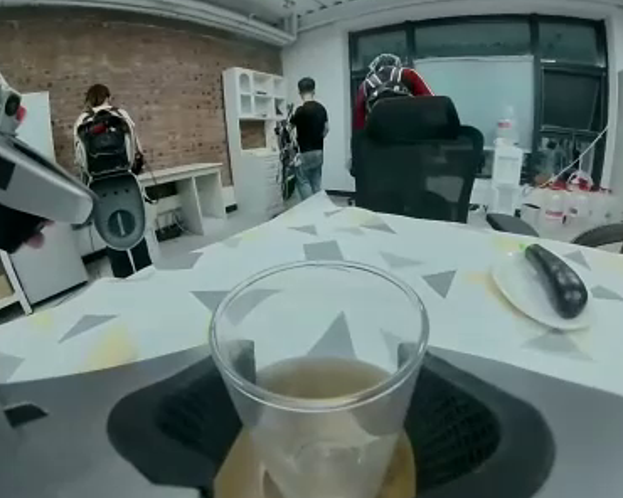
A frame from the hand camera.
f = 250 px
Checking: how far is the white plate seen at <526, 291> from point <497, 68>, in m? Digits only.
3.572
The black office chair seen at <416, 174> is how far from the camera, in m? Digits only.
0.866
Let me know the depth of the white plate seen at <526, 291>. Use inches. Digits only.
9.7
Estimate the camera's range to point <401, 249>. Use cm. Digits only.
40.4
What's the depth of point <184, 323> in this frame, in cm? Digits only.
26.5
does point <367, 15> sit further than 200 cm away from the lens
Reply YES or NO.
YES.
